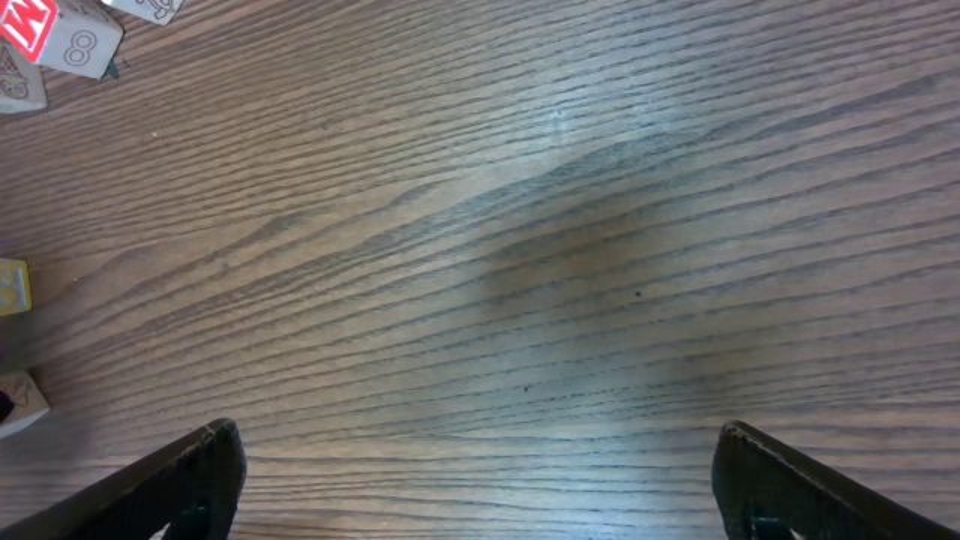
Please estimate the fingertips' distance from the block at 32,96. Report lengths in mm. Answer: Something like 309 millimetres.
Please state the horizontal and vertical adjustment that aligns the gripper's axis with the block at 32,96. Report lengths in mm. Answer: Shift 235 millimetres left and 48 millimetres up.
